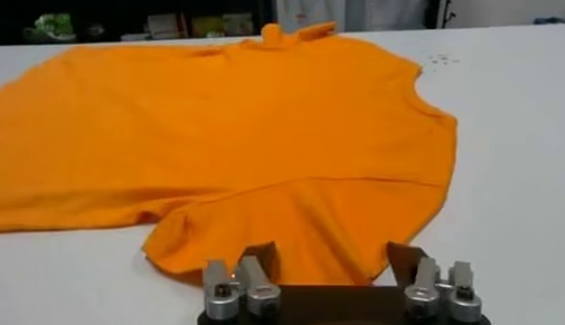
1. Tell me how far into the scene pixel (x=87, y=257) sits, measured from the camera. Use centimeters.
Approx. 24 cm.
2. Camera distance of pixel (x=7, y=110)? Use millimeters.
Approx. 446 mm.
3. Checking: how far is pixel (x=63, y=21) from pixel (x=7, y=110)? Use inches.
Approx. 63 in.
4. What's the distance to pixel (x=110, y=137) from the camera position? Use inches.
Approx. 15 in.
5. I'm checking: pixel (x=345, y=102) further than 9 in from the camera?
Yes.
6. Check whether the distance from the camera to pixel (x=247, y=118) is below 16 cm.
No.
